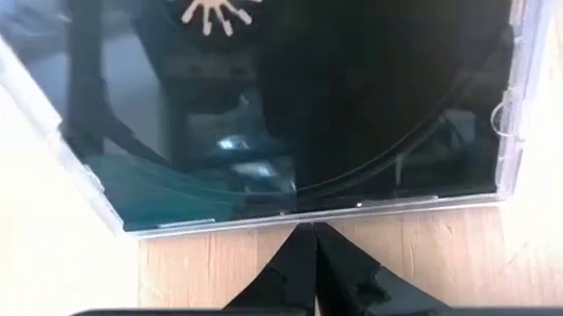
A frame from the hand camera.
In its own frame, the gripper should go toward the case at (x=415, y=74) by 2.5 cm right and 5.2 cm up.
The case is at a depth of 8.7 cm.
